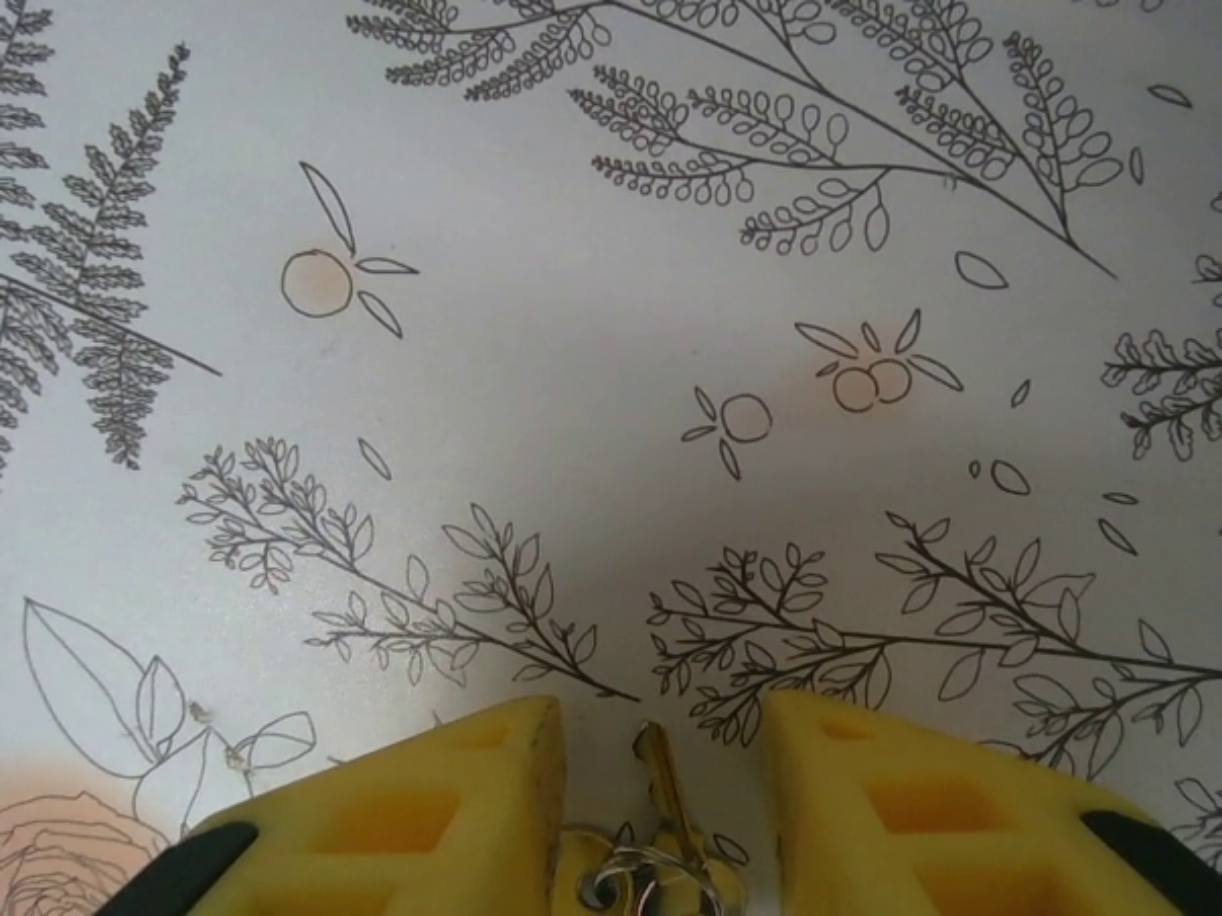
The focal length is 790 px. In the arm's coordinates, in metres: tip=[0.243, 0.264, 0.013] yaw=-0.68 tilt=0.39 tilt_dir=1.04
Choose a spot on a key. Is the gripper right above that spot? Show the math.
Key: pixel (657, 762)
Where the gripper would land: (664, 727)
Gap right in the picture ≈ -0.001 m
Gap up in the picture ≈ -0.003 m
Picture right, in the arm's axes = (cos(yaw), sin(yaw)) = (cos(-0.68), sin(-0.68)) = (0.778, -0.629)
Picture up, in the arm's axes = (-sin(yaw), cos(yaw)) = (0.629, 0.778)
Move = gap right × picture right + gap up × picture up = -0.001 × (0.778, -0.629) + (-0.003) × (0.629, 0.778) = (-0.003, -0.002) m
Target = tip + move = (0.243, 0.264) + (-0.003, -0.002) = (0.240, 0.262) m
Distance to move = √((-0.003)² + (-0.002)²) = 0.004 m
Lined up (within 0.02 m)? 0.004 < 0.02, so yes
